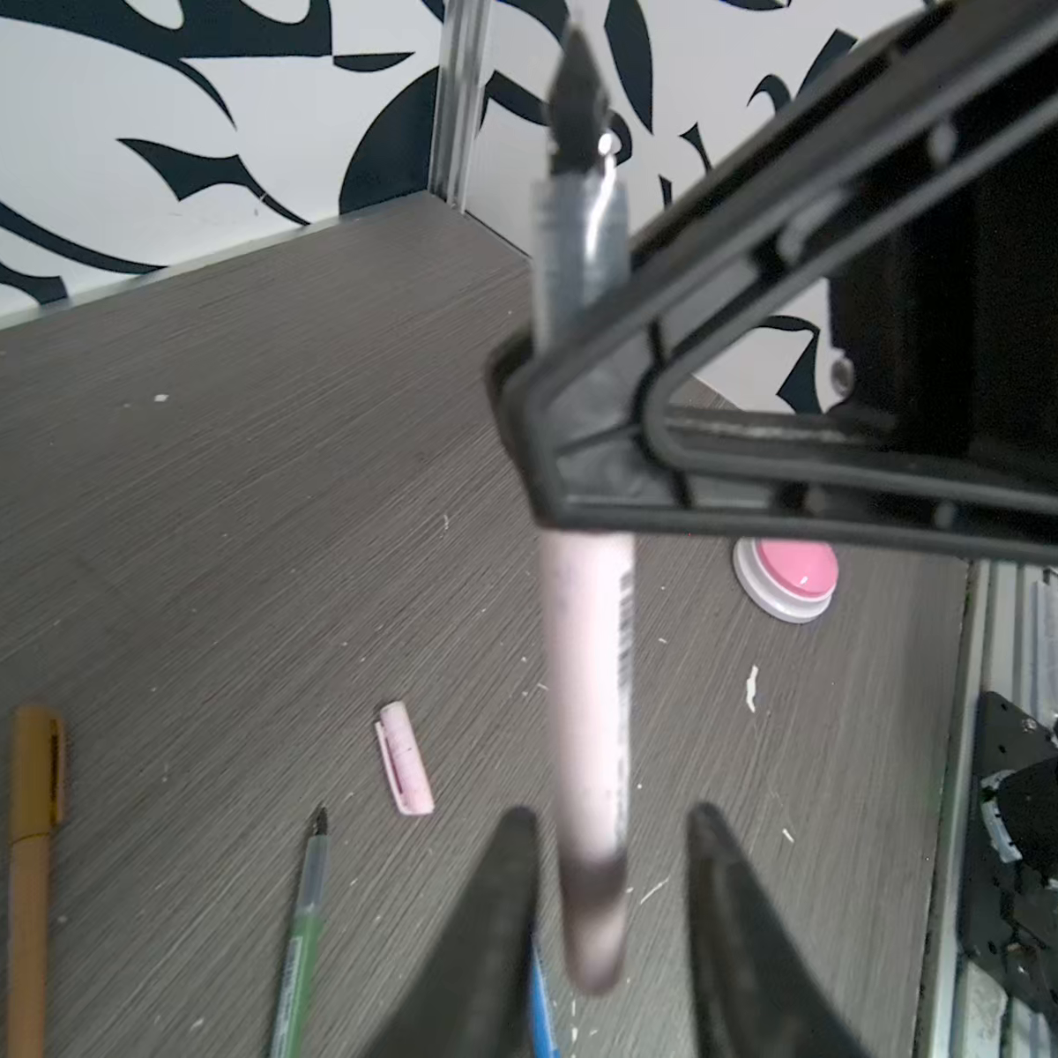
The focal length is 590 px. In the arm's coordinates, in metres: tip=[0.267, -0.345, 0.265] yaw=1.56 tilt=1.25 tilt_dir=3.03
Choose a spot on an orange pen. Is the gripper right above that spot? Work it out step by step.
Orange pen: at (40, 736)
Spot straight below the gripper: (600, 847)
Gap right in the image ~ -0.198 m
Gap up in the image ~ 0.091 m
Image right, in the arm's axes = (cos(yaw), sin(yaw)) = (cos(1.56), sin(1.56)) = (0.011, 1.000)
Image up, in the arm's axes = (-sin(yaw), cos(yaw)) = (-1.000, 0.011)
Move = gap right * image right + gap up * image up = -0.198 * (0.011, 1.000) + 0.091 * (-1.000, 0.011) = (-0.093, -0.197) m
Target = tip + move = (0.267, -0.345) + (-0.093, -0.197) = (0.174, -0.542) m
Length of the move = sqrt((-0.093)**2 + (-0.197)**2) = 0.218 m
Lined up (within 0.02 m)? 0.218 >= 0.02, so no
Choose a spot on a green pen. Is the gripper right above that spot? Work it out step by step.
Green pen: at (311, 887)
Spot straight below the gripper: (600, 847)
Gap right in the image ~ -0.066 m
Gap up in the image ~ 0.043 m (measured parallel to the ground, though from here the point appears below the landing spot)
Image right, in the arm's axes = (cos(yaw), sin(yaw)) = (cos(1.56), sin(1.56)) = (0.011, 1.000)
Image up, in the arm's axes = (-sin(yaw), cos(yaw)) = (-1.000, 0.011)
Move = gap right * image right + gap up * image up = -0.066 * (0.011, 1.000) + 0.043 * (-1.000, 0.011) = (-0.044, -0.066) m
Target = tip + move = (0.267, -0.345) + (-0.044, -0.066) = (0.223, -0.411) m
Length of the move = sqrt((-0.044)**2 + (-0.066)**2) = 0.079 m
Lined up (within 0.02 m)? 0.079 >= 0.02, so no
